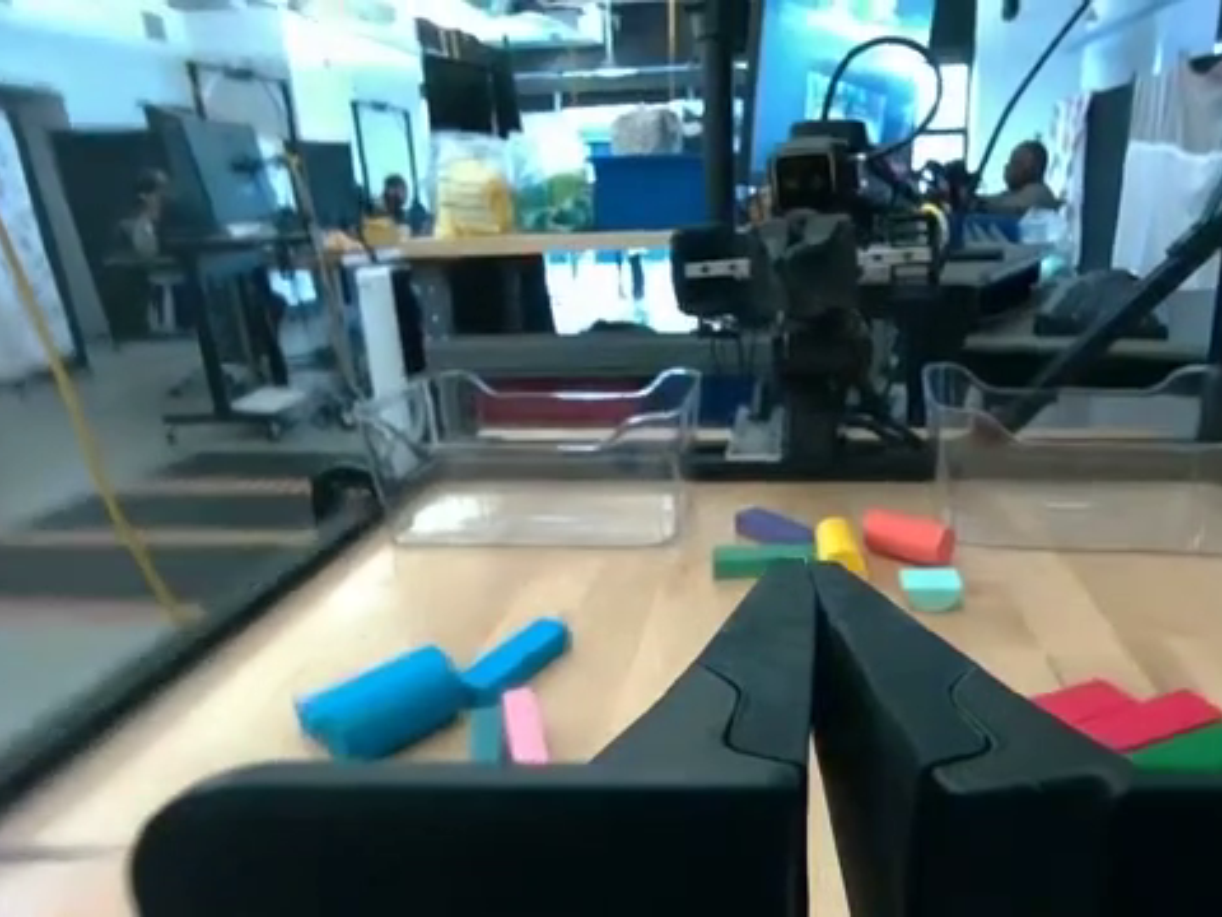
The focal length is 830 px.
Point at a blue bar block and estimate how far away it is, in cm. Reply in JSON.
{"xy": [535, 645], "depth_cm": 45.8}
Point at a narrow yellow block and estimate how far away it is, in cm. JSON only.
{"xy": [836, 538], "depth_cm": 55.8}
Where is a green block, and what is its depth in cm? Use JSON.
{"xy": [1215, 750], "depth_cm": 35.5}
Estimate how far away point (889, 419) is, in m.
0.778
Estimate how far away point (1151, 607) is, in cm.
49.2
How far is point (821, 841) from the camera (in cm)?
32.9
